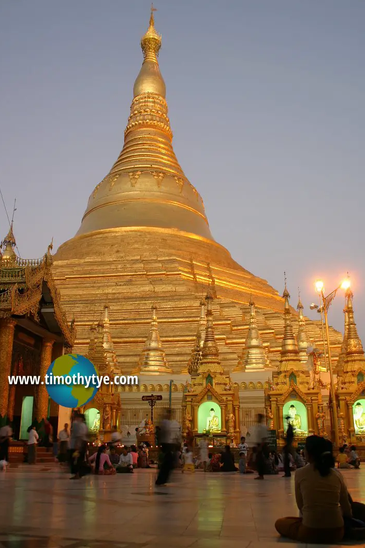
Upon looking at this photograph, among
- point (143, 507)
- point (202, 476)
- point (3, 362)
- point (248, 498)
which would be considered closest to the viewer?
point (143, 507)

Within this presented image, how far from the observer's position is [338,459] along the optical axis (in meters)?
15.4

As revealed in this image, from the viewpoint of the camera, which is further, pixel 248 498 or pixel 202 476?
pixel 202 476

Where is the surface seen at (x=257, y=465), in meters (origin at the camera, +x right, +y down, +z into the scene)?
(1.49, 3.82, 11.60)

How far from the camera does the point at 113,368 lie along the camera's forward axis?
2502 centimetres

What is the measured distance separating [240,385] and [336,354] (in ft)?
28.4

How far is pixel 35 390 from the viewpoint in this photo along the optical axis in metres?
18.9

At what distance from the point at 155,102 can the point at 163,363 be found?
1089 inches

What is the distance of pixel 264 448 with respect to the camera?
12025mm

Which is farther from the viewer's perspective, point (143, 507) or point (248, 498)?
point (248, 498)

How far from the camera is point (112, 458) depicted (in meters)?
14.8

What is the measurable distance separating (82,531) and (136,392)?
19191mm

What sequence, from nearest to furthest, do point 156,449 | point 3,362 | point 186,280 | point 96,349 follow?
point 3,362
point 156,449
point 96,349
point 186,280

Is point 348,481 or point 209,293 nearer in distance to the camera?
point 348,481

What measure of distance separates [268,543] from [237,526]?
2.57 ft

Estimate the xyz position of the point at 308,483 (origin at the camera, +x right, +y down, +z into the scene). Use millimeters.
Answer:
(929, 1548, 4288)

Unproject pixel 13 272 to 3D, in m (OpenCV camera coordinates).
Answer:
(-4.91, -0.05, 16.76)

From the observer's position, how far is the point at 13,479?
9.57m

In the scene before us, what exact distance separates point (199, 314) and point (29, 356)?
40.2 ft

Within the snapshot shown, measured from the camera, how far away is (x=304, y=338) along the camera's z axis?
30.9m

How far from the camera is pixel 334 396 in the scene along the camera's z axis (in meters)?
18.5

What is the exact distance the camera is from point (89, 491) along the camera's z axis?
787 cm

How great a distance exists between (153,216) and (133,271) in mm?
6361
